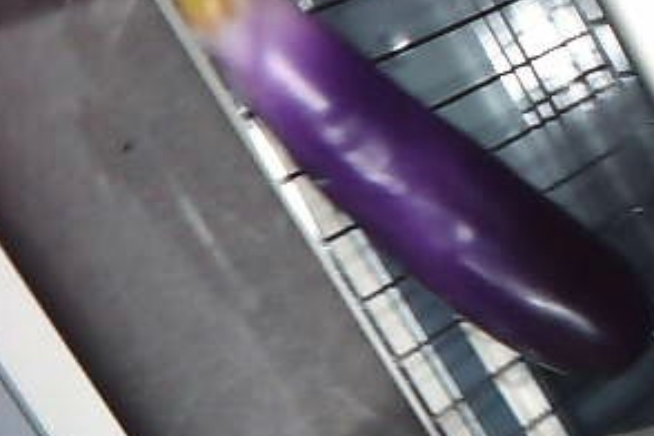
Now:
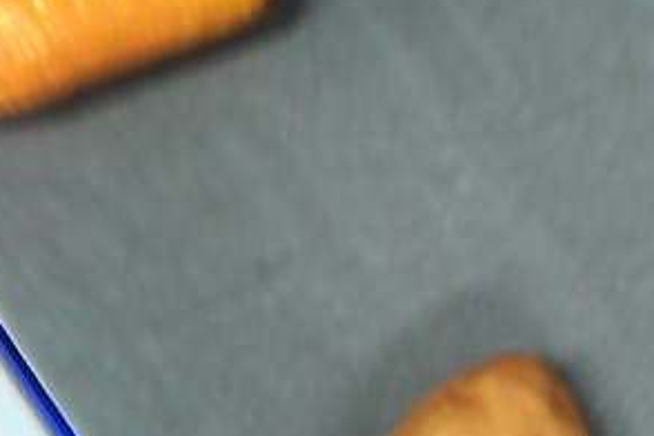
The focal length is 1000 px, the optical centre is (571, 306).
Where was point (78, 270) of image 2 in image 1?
out of view
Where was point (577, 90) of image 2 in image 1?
[151, 353]
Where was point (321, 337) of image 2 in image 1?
out of view
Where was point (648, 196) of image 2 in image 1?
out of view
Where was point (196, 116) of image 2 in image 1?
out of view
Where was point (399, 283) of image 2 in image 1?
out of view
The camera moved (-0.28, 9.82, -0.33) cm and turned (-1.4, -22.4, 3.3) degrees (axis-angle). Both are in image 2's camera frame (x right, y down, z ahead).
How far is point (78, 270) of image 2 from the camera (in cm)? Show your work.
In image 1: out of view, so can't triangulate
Estimated depth ≈ 34.6 cm
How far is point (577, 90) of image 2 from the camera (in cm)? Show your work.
In image 1: (151, 353)
Lens distortion: small
Corrected for the turn = (151, 353) rotated by (1.4, 22.4, -3.3) degrees = (567, 337)
Parallax in y = 337 − 90 = 247 px
Pixels from centre = 337 − 306 = 31 px
Depth = (focal length × move down − pixels from centre × move ahead) ÷ parallax = (1000 × 9.82 − 31 × (-0.33)) ÷ 247 = (9820 − (-10.23)) ÷ 247 = 9830.23 ÷ 247 = 39.8 cm
